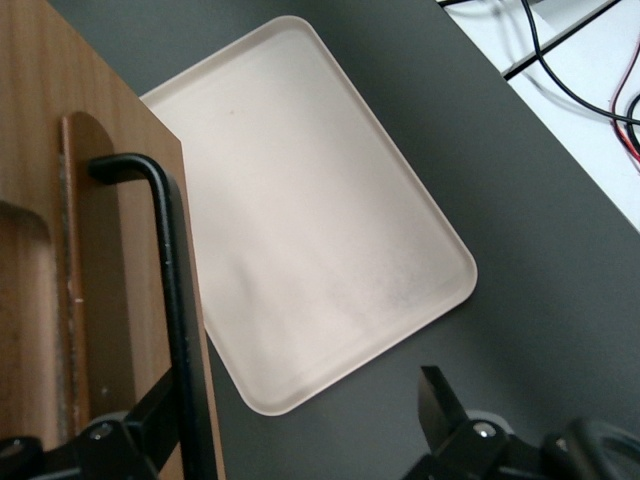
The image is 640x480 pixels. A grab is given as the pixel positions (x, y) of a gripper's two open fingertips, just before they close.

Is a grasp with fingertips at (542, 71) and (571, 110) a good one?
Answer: No

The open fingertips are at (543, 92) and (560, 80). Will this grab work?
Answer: Yes

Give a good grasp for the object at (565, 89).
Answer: [[543, 100], [561, 73]]

